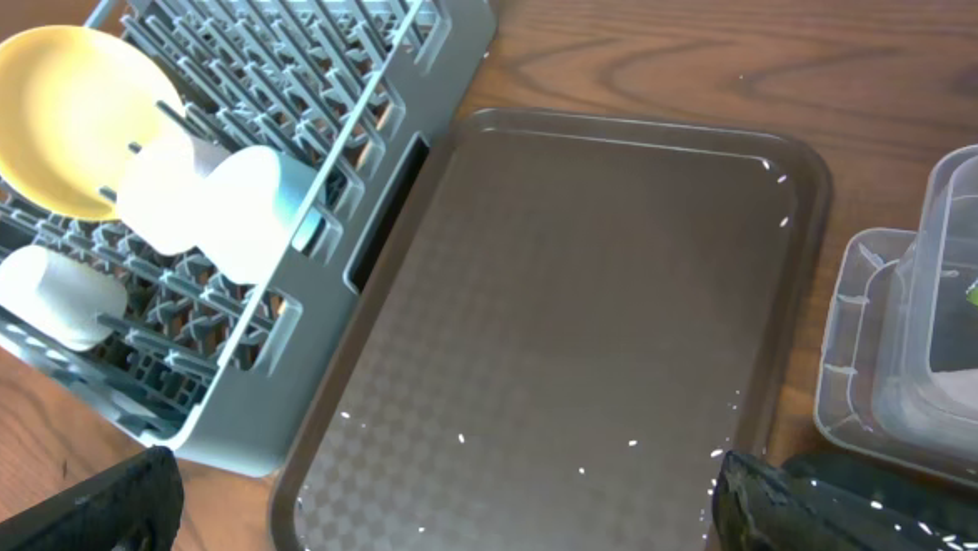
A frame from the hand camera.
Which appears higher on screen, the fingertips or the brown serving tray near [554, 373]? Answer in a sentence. In the shot, the brown serving tray near [554, 373] appears higher than the fingertips.
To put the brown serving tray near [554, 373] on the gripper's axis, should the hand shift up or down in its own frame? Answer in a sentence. Go down.
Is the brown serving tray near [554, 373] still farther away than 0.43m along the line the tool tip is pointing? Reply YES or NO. NO.
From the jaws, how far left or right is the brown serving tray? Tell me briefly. 0.078m right, approximately.
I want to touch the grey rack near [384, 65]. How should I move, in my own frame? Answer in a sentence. You'd move 0.047m left, 0.061m up and 0.388m forward.
